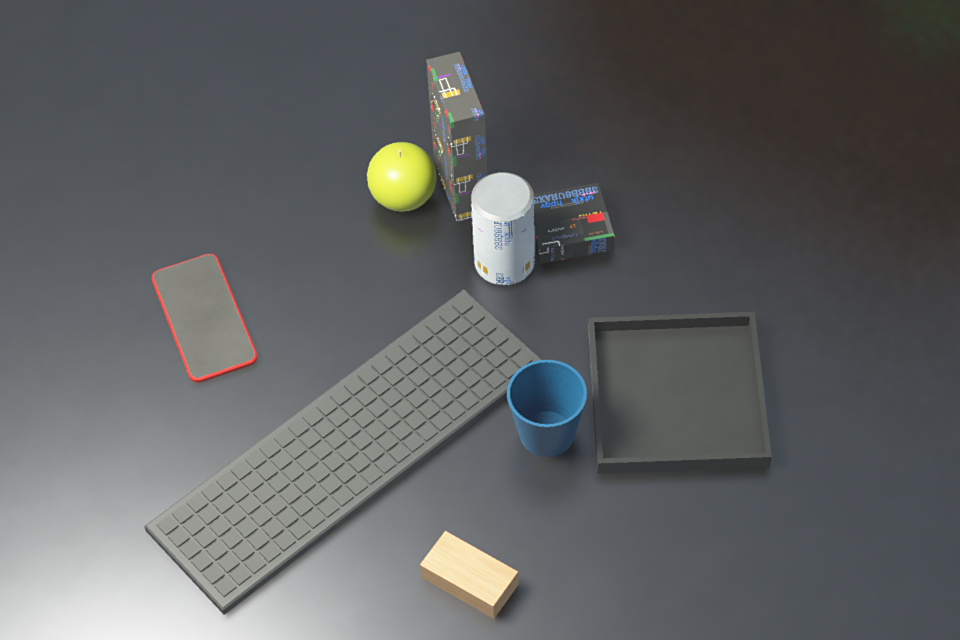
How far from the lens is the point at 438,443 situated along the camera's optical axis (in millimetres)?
2305

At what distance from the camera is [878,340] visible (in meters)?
2.377

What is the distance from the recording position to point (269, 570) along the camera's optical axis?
7.296 ft

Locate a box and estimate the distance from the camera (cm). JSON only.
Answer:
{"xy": [571, 223], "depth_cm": 244.3}

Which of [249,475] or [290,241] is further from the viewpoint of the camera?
[290,241]

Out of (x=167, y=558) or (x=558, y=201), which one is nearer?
(x=167, y=558)

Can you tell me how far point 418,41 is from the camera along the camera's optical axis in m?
2.640

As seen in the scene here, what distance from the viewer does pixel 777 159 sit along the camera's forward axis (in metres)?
2.522

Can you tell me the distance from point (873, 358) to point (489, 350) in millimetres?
408

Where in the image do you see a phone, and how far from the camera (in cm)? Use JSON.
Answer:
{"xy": [204, 318], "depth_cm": 240.9}

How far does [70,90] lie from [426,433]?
65.1 cm

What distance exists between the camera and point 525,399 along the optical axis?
90.80 inches

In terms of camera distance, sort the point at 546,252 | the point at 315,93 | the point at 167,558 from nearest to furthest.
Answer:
the point at 167,558 → the point at 546,252 → the point at 315,93

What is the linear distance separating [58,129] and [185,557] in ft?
1.983

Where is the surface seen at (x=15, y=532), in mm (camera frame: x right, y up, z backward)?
(-474, -217, -2274)

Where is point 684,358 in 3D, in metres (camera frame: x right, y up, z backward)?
(0.217, -0.041, -2.367)

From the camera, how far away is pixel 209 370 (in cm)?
237.0

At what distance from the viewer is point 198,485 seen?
2.299 meters

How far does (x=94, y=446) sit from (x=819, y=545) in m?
0.756
